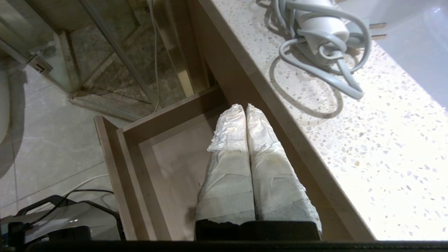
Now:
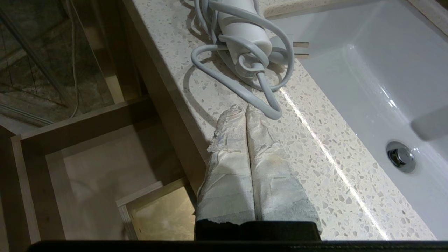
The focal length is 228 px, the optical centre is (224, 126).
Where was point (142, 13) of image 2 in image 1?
[227, 19]
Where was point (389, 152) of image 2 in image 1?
out of view
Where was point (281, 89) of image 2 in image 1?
[358, 71]
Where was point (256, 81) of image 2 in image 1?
[333, 66]
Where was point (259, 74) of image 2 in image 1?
[339, 60]
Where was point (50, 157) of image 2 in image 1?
[142, 145]
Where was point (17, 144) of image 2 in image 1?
[121, 135]
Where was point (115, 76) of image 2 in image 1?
[185, 71]
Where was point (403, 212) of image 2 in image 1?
out of view
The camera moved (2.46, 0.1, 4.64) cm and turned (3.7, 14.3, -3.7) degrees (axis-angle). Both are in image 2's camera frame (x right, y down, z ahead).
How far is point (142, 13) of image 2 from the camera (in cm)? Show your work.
In image 1: (227, 19)
Lens distortion: small
Corrected for the turn = (227, 19) rotated by (-3.7, -14.3, 3.7) degrees = (176, 33)
Disparity in x = 176 − 142 = 34 px
Pixels from centre = 176 − 224 = -48 px
Depth = (focal length × move right − pixels from centre × move ahead) / disparity = (228 × 2.46 − (-48) × 4.64) / 34 = (560.88 − (-222.72)) / 34 = 783.6 / 34 = 23.0 cm
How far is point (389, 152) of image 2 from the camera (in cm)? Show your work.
In image 1: out of view, so can't triangulate
Depth ≈ 39.3 cm
